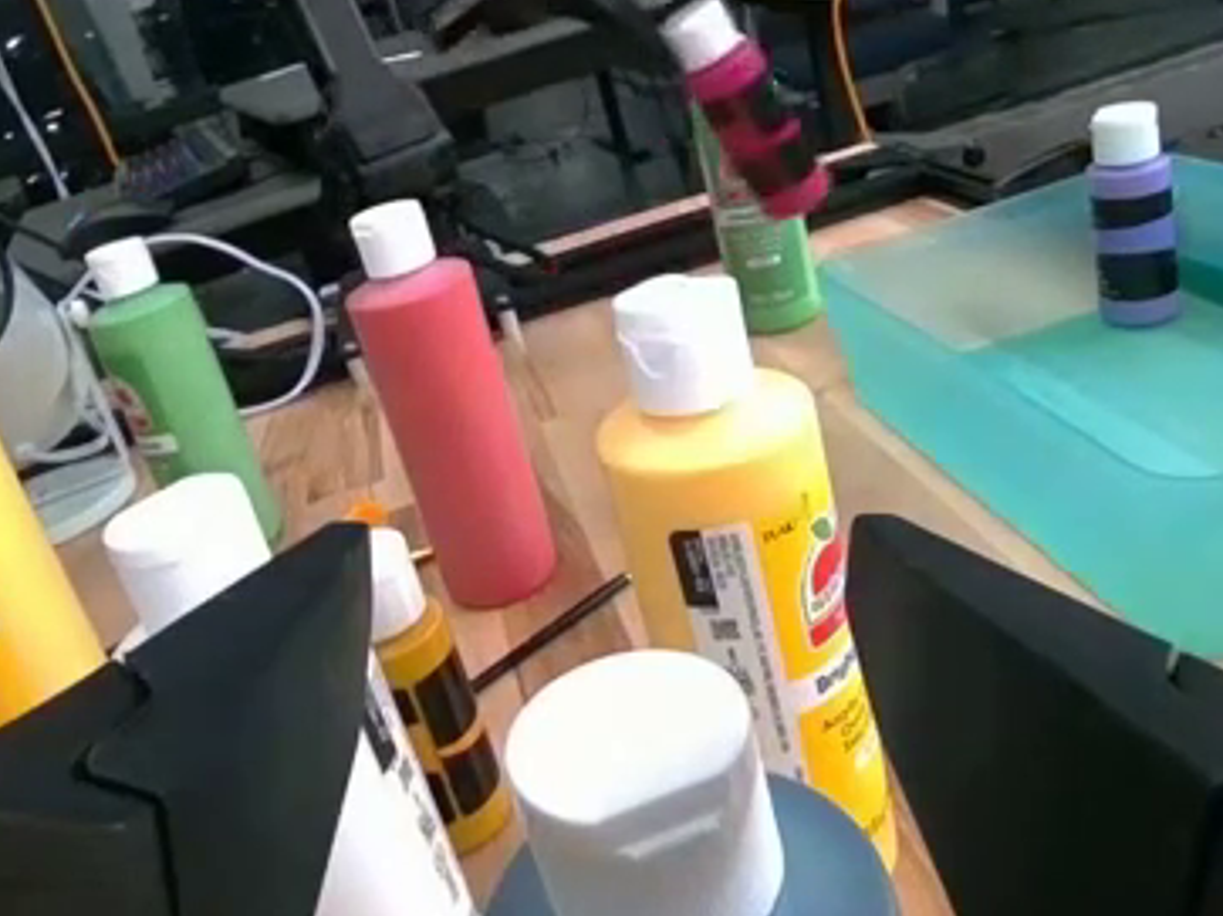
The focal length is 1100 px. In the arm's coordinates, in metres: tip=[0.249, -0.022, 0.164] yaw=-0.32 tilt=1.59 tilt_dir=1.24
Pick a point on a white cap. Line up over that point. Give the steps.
White cap: at (633, 768)
Spot straight below the gripper: (704, 798)
Offset right in the picture ≈ -0.007 m
Offset up in the picture ≈ 0.004 m
Picture right, in the arm's axes = (cos(yaw), sin(yaw)) = (cos(-0.32), sin(-0.32)) = (0.949, -0.315)
Picture up, in the arm's axes = (-sin(yaw), cos(yaw)) = (0.315, 0.949)
Move = offset right × picture right + offset up × picture up = -0.007 × (0.949, -0.315) + 0.004 × (0.315, 0.949) = (-0.005, 0.006) m
Target = tip + move = (0.249, -0.022) + (-0.005, 0.006) = (0.244, -0.016) m
Distance to move = √((-0.005)² + 0.006²) = 0.008 m
Lined up before moving (within 0.02 m)? 0.008 < 0.02, so yes
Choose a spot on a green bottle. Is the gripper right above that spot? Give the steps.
Green bottle: at (170, 387)
Spot straight below the gripper: (704, 798)
Offset right in the picture ≈ -0.203 m
Offset up in the picture ≈ 0.380 m
Picture right, in the arm's axes = (cos(yaw), sin(yaw)) = (cos(-0.32), sin(-0.32)) = (0.949, -0.315)
Picture up, in the arm's axes = (-sin(yaw), cos(yaw)) = (0.315, 0.949)
Move = offset right × picture right + offset up × picture up = -0.203 × (0.949, -0.315) + 0.380 × (0.315, 0.949) = (-0.073, 0.425) m
Target = tip + move = (0.249, -0.022) + (-0.073, 0.425) = (0.176, 0.403) m
Distance to move = √((-0.073)² + 0.425²) = 0.431 m
Lined up (within 0.02 m)? 0.431 ≥ 0.02, so no
